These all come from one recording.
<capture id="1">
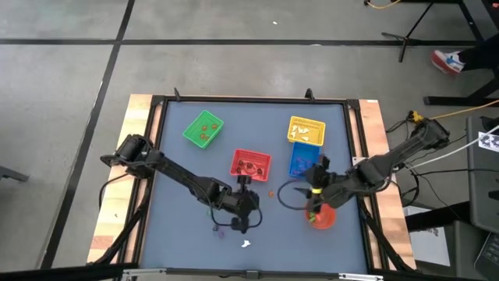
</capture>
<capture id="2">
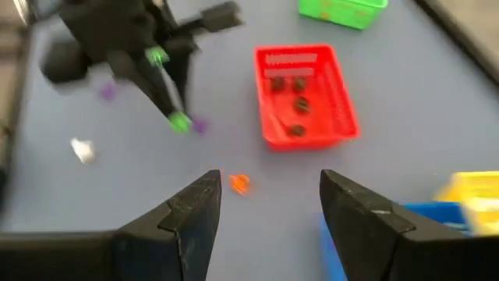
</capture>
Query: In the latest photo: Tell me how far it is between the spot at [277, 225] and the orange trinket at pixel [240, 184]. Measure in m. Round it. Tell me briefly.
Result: Estimated: 0.07 metres.
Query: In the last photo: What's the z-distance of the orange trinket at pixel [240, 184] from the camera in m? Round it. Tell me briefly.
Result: That's 0.32 metres.
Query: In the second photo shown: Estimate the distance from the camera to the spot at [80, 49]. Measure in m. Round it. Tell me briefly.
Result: Estimated at 0.22 metres.
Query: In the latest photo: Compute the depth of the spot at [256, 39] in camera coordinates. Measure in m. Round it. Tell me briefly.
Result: Roughly 0.45 metres from the viewpoint.
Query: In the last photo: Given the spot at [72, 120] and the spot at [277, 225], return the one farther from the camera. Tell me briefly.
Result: The spot at [72, 120] is deeper.
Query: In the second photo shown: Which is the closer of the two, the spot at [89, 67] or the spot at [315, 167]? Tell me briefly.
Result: The spot at [89, 67] is nearer.
